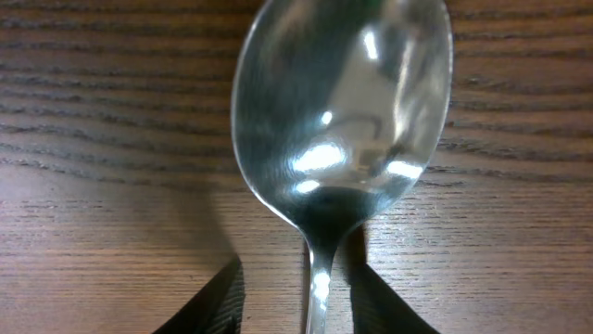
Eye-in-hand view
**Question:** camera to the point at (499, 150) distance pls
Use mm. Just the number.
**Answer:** 73

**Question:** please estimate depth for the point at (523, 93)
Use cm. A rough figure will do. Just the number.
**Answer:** 7

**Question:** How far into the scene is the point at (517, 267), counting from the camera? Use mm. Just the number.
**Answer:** 93

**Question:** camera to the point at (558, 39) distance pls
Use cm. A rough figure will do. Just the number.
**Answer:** 6

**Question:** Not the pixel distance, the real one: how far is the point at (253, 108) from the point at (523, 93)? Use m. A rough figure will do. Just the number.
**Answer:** 0.06

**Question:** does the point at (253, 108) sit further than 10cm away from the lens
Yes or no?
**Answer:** no

